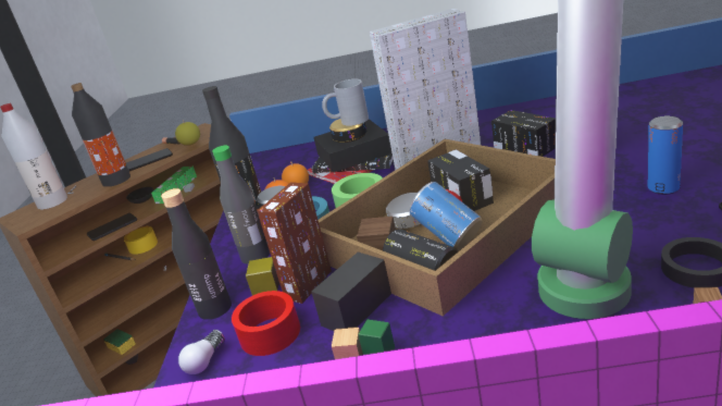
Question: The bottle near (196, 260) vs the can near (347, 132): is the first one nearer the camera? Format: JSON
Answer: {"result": true}

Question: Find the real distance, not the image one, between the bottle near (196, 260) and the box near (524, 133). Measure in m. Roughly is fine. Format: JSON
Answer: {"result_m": 0.7}

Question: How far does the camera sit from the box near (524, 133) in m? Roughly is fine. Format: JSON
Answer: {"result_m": 1.3}

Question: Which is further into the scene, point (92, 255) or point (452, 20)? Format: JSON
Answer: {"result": "point (92, 255)"}

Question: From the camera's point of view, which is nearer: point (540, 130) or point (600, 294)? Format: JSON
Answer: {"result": "point (600, 294)"}

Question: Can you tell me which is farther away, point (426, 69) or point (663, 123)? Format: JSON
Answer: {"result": "point (426, 69)"}

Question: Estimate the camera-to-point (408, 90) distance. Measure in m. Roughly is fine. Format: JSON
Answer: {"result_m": 1.3}

